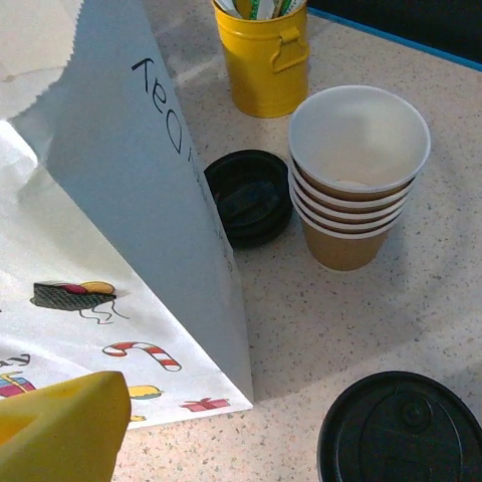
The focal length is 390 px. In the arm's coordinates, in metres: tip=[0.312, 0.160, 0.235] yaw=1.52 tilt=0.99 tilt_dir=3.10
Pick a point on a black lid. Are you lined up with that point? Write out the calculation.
Black lid: pixel (397, 427)
Going straight down, the gripper lands at: (309, 449)
Error right in the picture ≈ 0.044 m
Error up in the picture ≈ 0.003 m
Picture right, in the arm's axes = (cos(yaw), sin(yaw)) = (cos(1.52), sin(1.52)) = (0.051, 0.999)
Picture up, in the arm's axes = (-sin(yaw), cos(yaw)) = (-0.999, 0.051)
Move = error right × picture right + error up × picture up = 0.044 × (0.051, 0.999) + 0.003 × (-0.999, 0.051) = (-0.001, 0.044) m
Target = tip + move = (0.312, 0.160) + (-0.001, 0.044) = (0.311, 0.204) m
Distance to move = √((-0.001)² + 0.044²) = 0.044 m
Lined up (within 0.02 m)? 0.044 ≥ 0.02, so no
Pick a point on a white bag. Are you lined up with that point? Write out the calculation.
White bag: pixel (107, 270)
Going straight down, the gripper lands at: (309, 449)
Error right in the picture ≈ -0.056 m
Error up in the picture ≈ 0.032 m
Picture right, in the arm's axes = (cos(yaw), sin(yaw)) = (cos(1.52), sin(1.52)) = (0.051, 0.999)
Picture up, in the arm's axes = (-sin(yaw), cos(yaw)) = (-0.999, 0.051)
Move = error right × picture right + error up × picture up = -0.056 × (0.051, 0.999) + 0.032 × (-0.999, 0.051) = (-0.035, -0.054) m
Target = tip + move = (0.312, 0.160) + (-0.035, -0.054) = (0.277, 0.106) m
Distance to move = √((-0.035)² + (-0.054)²) = 0.064 m
Lined up (within 0.02 m)? 0.064 ≥ 0.02, so no
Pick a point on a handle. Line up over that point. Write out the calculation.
Handle: pixel (290, 35)
Going straight down, the gripper lands at: (309, 449)
Error right in the picture ≈ -0.013 m
Error up in the picture ≈ 0.335 m
Picture right, in the arm's axes = (cos(yaw), sin(yaw)) = (cos(1.52), sin(1.52)) = (0.051, 0.999)
Picture up, in the arm's axes = (-sin(yaw), cos(yaw)) = (-0.999, 0.051)
Move = error right × picture right + error up × picture up = -0.013 × (0.051, 0.999) + 0.335 × (-0.999, 0.051) = (-0.335, 0.004) m
Target = tip + move = (0.312, 0.160) + (-0.335, 0.004) = (-0.023, 0.164) m
Distance to move = √((-0.335)² + 0.004²) = 0.335 m
Lined up already (within 0.02 m)? 0.335 ≥ 0.02, so no
